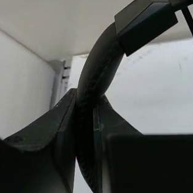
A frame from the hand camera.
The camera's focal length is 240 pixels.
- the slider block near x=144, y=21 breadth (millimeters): 27
